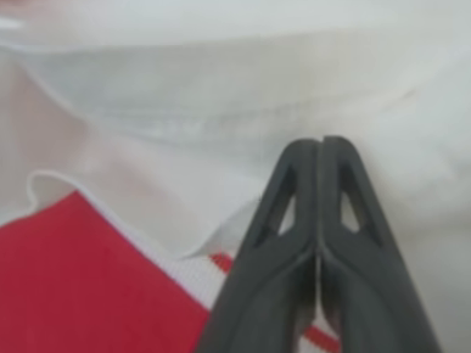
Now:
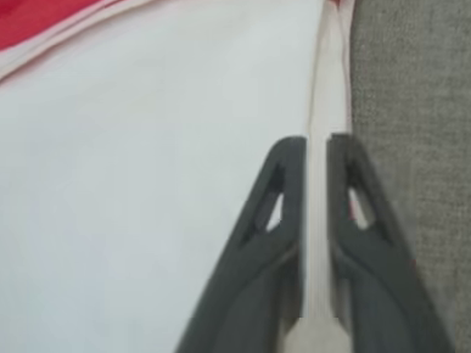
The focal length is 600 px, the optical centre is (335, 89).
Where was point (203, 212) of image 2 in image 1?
out of view
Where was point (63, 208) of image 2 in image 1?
[314, 83]
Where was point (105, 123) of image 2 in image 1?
out of view
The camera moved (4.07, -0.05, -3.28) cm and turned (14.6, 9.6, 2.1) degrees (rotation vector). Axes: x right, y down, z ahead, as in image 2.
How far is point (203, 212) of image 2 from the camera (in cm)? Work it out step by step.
In image 1: out of view, so can't triangulate
Depth by eye ≈ 13.0 cm
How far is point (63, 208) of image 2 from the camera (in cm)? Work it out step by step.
In image 1: (314, 83)
Lens distortion: small
Corrected for the turn = (314, 83) rotated by (-14.6, -9.6, -2.1) degrees = (212, 243)
Shift in x = 212 - 63 = 149 px
Pixels from centre = 212 - 335 = -123 px
Depth = (focal length * move right - pixels from centre * move ahead) / shift = (600 * 4.07 - (-123) * (-3.28)) / 149 = (2442 - 403.44) / 149 = 2038.56 / 149 = 13.7 cm
